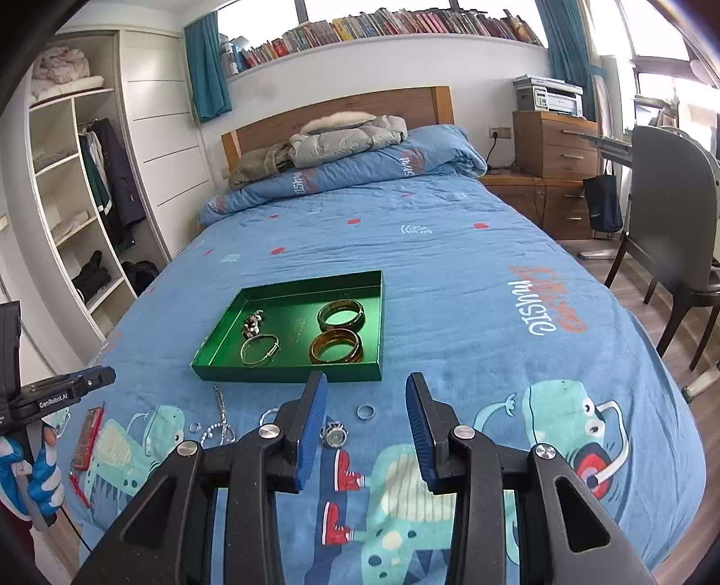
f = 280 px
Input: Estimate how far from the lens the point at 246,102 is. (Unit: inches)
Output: approximately 55.3 in
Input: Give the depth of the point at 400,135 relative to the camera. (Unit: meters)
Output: approximately 1.216 m
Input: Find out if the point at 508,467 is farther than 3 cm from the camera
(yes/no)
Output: yes
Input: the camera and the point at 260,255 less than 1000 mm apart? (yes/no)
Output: yes
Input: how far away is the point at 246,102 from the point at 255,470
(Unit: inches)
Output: approximately 84.5 in
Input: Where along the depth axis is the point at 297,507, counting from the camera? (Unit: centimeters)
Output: approximately 22.7 cm
